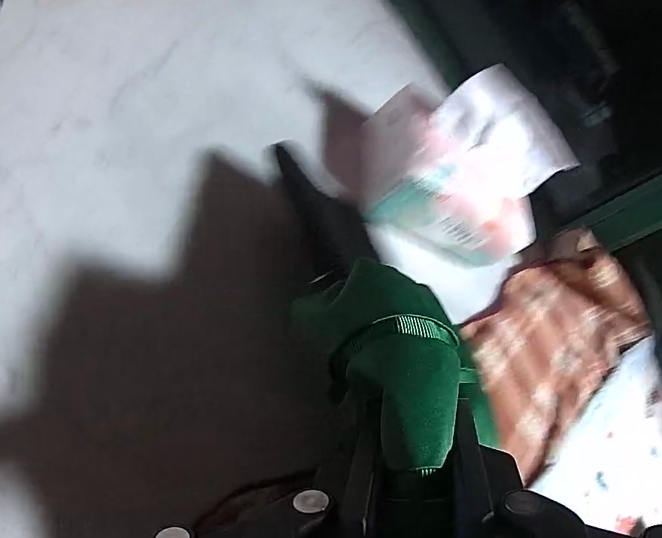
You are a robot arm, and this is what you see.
Between the small printed packet located at 468,160 and the brown checked cloth located at 551,356, what's closest to the camera?
=> small printed packet
Depth estimate for pixel 592,162, please. I need it in mm. No need to be exact. Just the number.
=> 419
What's the z-distance of the ribbed cuff located at 400,333 from the camera (mm)? No need to be exact. Just the number.
=> 121
